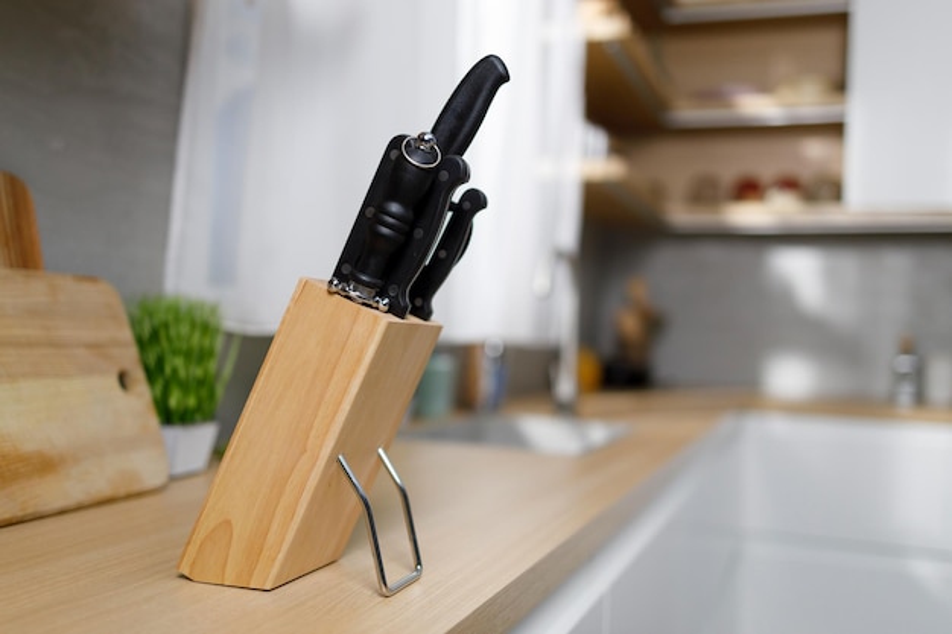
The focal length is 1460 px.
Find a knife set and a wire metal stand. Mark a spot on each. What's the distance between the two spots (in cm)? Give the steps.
Knife set: at (342, 367), depth ~ 103.4 cm
Wire metal stand: at (373, 526), depth ~ 104.5 cm
Offset across the image ~ 11.7 cm
Depth offset = 104.5 - 103.4 = 1.1 cm
Total distance = sqrt(offset across the image**2 + depth offset**2) = sqrt(11.7**2 + 1.1**2) = 11.8 cm
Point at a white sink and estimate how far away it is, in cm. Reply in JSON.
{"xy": [525, 432], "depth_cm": 210.0}
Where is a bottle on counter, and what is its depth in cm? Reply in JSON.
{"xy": [907, 374], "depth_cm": 279.9}
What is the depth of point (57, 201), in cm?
129.7
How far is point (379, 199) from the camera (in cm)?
102.1
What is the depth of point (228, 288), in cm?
140.0
